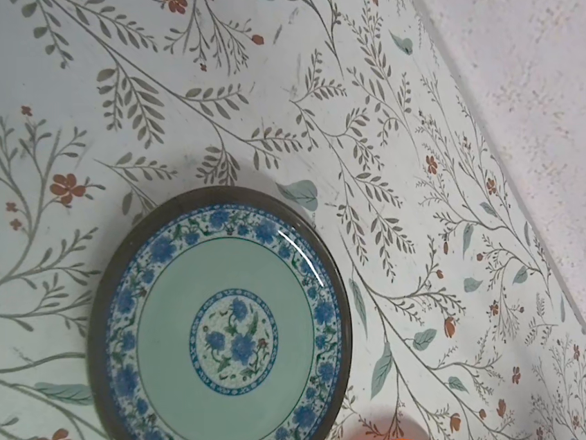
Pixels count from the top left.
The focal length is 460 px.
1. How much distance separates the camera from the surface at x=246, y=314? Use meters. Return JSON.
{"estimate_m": 0.259}
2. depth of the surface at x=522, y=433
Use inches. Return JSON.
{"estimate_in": 16.2}
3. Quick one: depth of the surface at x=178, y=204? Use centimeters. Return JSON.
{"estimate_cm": 23.1}
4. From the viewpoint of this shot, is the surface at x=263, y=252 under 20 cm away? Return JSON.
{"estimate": false}
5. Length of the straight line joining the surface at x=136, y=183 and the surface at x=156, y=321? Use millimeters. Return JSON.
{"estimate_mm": 64}
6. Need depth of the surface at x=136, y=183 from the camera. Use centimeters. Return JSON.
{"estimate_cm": 24.2}
